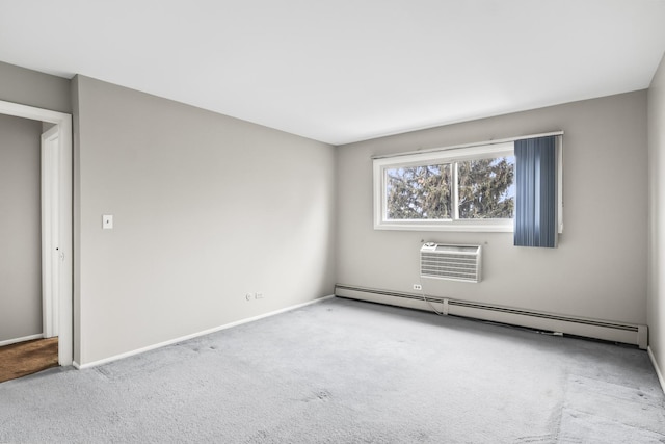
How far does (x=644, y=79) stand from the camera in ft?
10.2

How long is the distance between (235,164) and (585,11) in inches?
131

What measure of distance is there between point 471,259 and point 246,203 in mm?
2683

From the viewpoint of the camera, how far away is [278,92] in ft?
11.1

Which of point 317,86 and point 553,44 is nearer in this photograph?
point 553,44

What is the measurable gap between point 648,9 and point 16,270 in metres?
5.45

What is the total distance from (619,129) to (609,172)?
15.9 inches

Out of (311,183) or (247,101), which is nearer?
(247,101)

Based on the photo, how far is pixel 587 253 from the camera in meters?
3.66

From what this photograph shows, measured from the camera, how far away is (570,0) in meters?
1.99

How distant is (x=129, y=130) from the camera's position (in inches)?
127

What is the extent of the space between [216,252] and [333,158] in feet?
8.04

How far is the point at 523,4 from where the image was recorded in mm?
2021

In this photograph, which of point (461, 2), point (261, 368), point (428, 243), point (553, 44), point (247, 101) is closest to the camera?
point (461, 2)

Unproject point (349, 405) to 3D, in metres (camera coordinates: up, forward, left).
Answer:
(-1.18, 2.37, -0.11)

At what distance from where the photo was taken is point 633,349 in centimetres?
332

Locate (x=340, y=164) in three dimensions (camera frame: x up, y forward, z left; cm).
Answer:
(88, 566, -12)

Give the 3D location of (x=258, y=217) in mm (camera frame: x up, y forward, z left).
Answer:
(50, 4434, 895)

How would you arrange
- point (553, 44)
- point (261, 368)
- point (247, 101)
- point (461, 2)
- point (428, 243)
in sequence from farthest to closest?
point (428, 243) > point (247, 101) > point (261, 368) > point (553, 44) > point (461, 2)

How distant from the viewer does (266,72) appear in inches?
116

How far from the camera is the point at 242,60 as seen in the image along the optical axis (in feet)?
8.99

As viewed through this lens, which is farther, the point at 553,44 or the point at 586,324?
the point at 586,324

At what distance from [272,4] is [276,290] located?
338 cm
